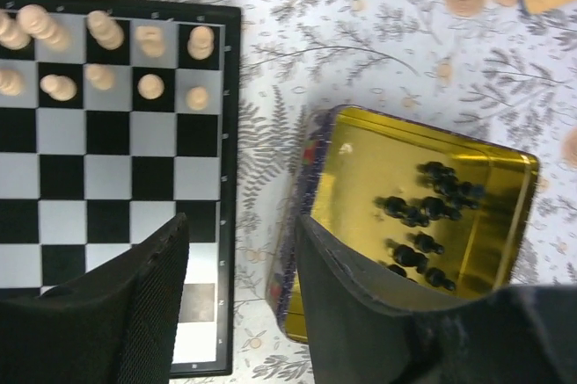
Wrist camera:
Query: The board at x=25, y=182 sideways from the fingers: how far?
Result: left 15.3 cm
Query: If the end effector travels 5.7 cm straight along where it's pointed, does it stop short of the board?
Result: yep
